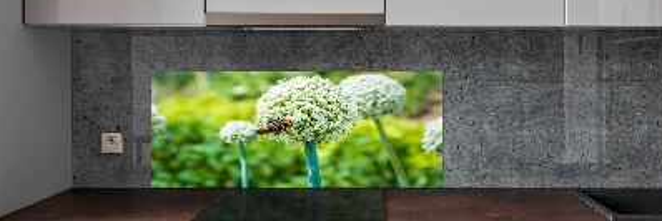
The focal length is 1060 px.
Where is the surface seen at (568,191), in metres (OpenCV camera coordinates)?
(0.71, 0.24, 3.12)

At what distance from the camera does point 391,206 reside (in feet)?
9.29

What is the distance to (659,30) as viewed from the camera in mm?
3190

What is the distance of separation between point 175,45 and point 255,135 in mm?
366

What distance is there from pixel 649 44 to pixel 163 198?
1.53 meters

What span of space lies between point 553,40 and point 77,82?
1.46m

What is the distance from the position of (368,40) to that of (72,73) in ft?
3.00

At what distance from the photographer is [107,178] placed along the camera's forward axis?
330cm

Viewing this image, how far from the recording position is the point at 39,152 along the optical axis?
3.00 m

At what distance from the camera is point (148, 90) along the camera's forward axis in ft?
10.8

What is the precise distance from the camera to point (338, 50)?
10.6ft

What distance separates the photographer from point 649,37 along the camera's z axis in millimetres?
3191

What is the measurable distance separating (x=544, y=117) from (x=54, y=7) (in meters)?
1.47

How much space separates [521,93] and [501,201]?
45 centimetres

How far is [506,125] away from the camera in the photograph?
10.6ft

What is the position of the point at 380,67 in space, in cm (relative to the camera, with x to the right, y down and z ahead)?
(15, -13, 324)

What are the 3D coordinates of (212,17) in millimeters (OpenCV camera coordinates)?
(-317, -249, 2848)

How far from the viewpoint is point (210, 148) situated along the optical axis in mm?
3280
